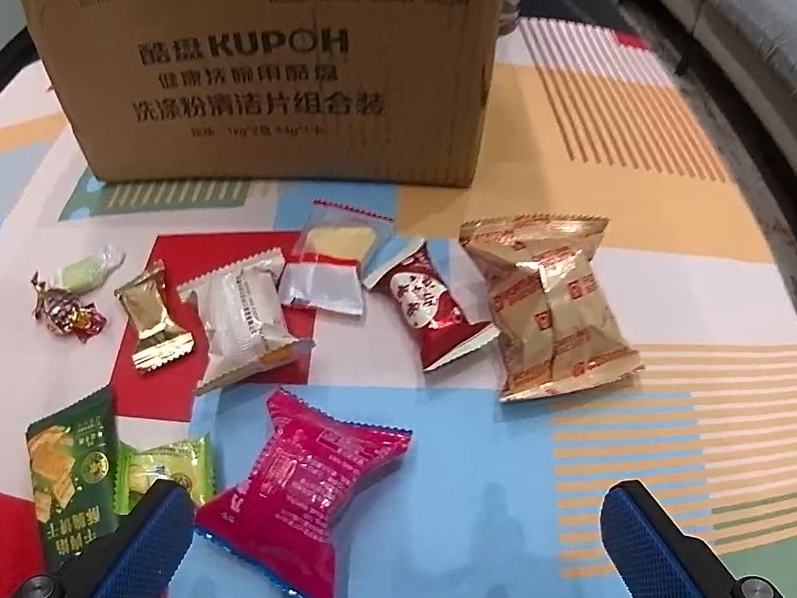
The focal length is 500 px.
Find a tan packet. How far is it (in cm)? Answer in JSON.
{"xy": [551, 308], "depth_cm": 18.3}
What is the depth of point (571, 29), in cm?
37.8
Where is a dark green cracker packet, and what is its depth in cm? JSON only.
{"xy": [72, 473], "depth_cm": 17.1}
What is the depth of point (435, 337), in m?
0.199
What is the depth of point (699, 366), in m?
0.210
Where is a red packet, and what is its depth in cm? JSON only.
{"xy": [435, 304], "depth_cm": 20.1}
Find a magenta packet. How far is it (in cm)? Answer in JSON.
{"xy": [310, 489], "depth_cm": 15.3}
